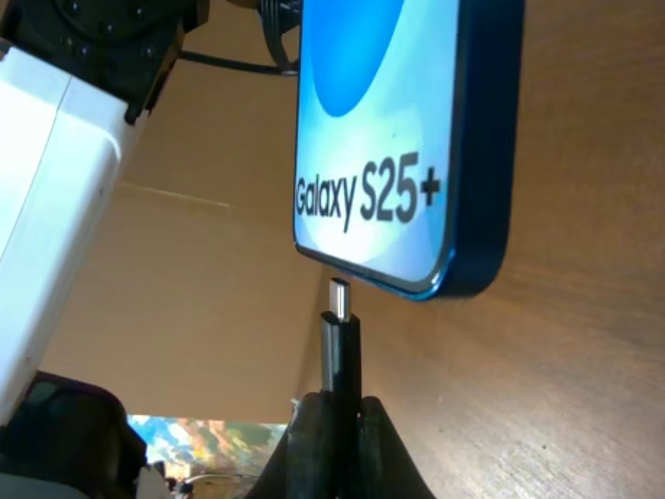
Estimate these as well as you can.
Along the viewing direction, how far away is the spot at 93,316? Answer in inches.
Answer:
31.8
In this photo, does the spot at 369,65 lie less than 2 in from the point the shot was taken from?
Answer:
nope
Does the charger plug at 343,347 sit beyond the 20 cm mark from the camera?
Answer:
nope
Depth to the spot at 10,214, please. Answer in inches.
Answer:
8.3
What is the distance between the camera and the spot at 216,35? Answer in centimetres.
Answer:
76.4
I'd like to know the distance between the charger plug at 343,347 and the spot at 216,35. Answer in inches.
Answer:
31.0
